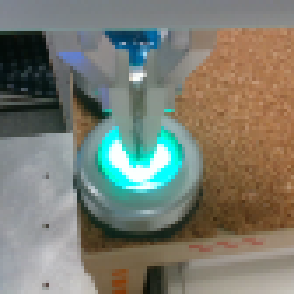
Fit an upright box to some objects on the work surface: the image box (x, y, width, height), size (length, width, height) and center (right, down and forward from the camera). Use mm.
1. silver round push light: [77, 116, 126, 118]; [63, 57, 40]; [-4, 16, 196] mm

